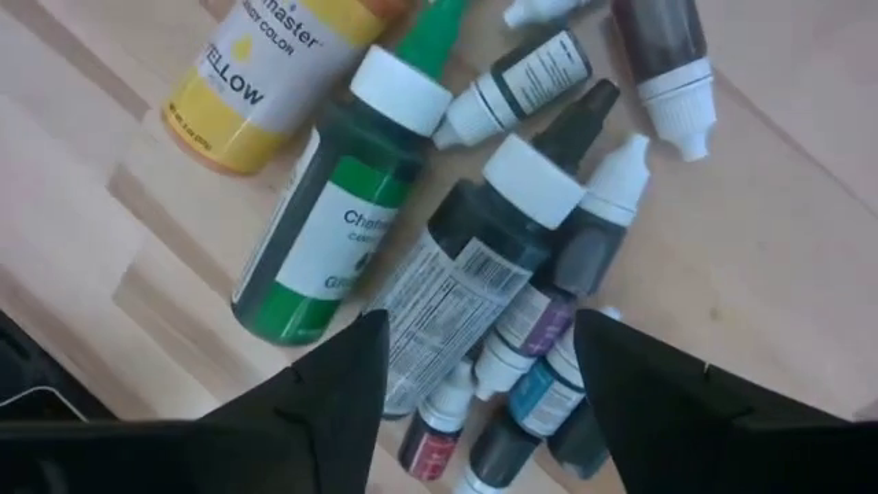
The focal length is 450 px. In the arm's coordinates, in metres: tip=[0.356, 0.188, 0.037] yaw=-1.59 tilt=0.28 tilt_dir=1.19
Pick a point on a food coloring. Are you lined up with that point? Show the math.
Food coloring: at (453, 235)
Where the gripper would land: (492, 301)
Gap right in the image ≈ -0.011 m
Gap up in the image ≈ 0.019 m
Image right, in the arm's axes = (cos(yaw), sin(yaw)) = (cos(-1.59), sin(-1.59)) = (-0.019, -1.000)
Image up, in the arm's axes = (-sin(yaw), cos(yaw)) = (1.000, -0.019)
Move = gap right * image right + gap up * image up = -0.011 * (-0.019, -1.000) + 0.019 * (1.000, -0.019) = (0.019, 0.011) m
Target = tip + move = (0.356, 0.188) + (0.019, 0.011) = (0.375, 0.199) m
Distance to move = sqrt(0.019^2 + 0.011^2) = 0.022 m
Lined up (within 0.02 m)? 0.022 >= 0.02, so no
